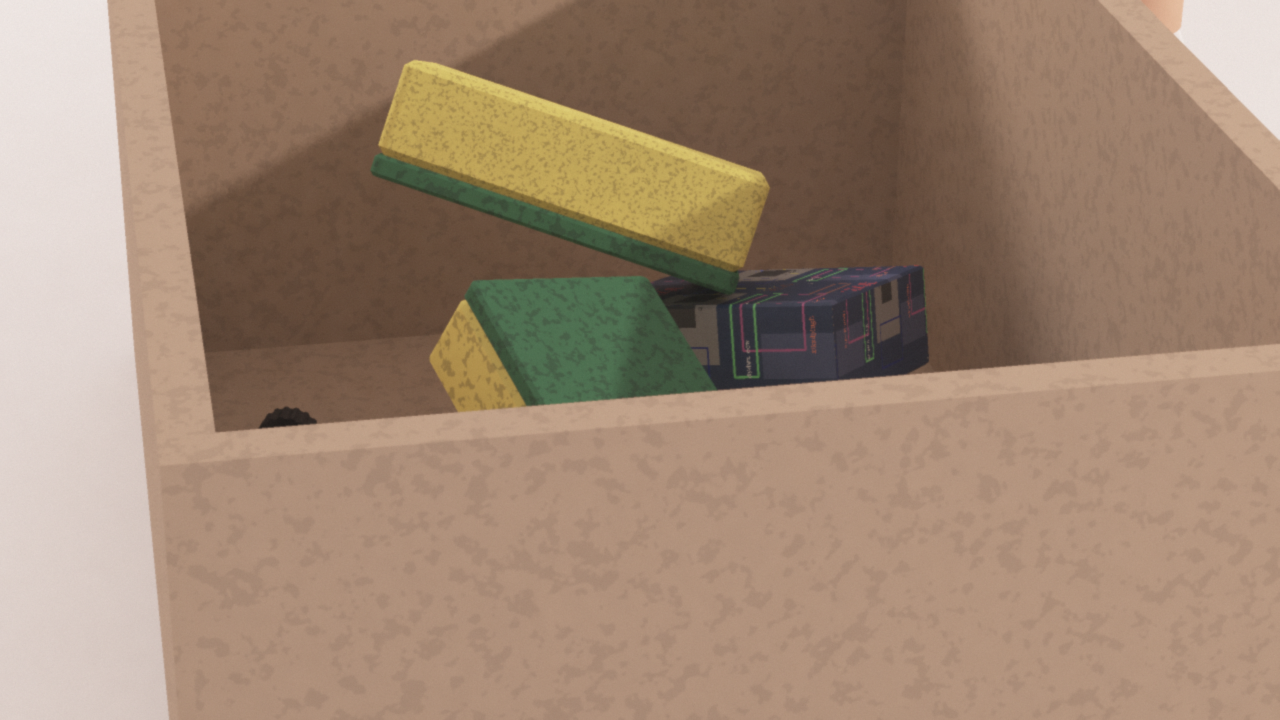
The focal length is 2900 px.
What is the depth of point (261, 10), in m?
0.88
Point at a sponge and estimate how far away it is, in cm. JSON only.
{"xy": [571, 175], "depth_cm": 75.4}
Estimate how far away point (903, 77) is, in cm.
93.1
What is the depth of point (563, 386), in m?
0.69
